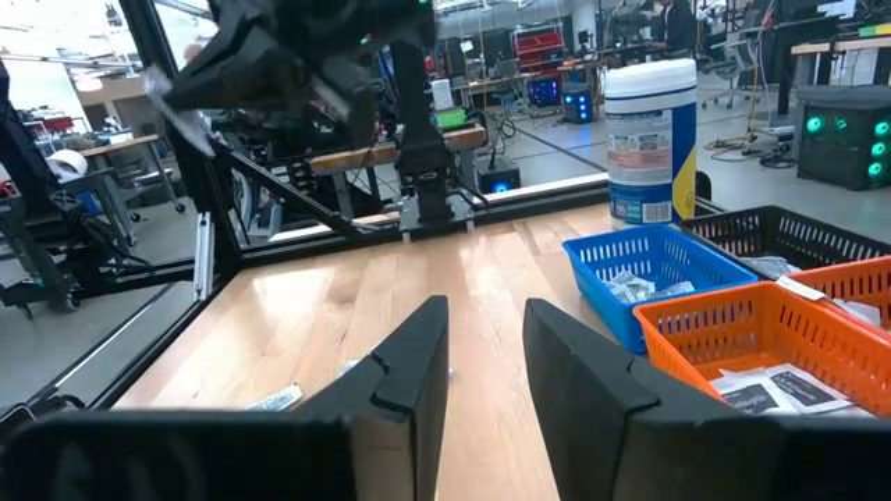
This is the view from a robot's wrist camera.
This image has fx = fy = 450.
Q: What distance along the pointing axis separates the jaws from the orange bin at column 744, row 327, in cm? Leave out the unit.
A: 22
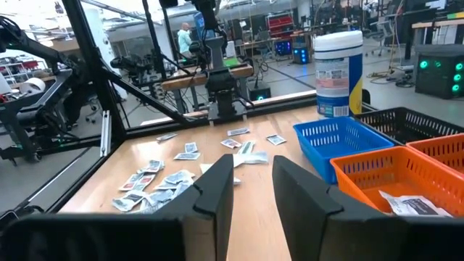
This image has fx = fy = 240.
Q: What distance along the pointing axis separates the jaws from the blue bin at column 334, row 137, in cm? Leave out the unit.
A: 37
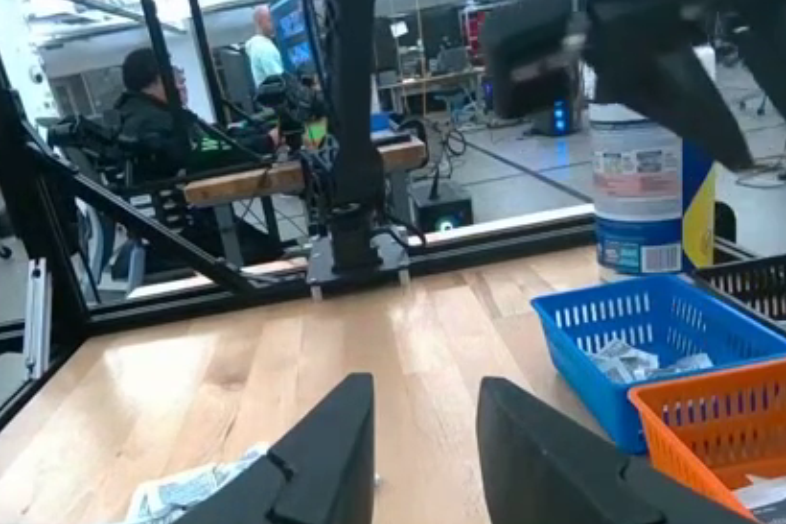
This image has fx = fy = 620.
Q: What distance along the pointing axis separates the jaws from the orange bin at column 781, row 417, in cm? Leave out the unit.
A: 22
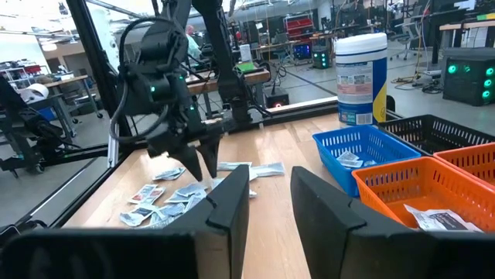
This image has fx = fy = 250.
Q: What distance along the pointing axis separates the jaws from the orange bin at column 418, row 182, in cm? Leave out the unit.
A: 22
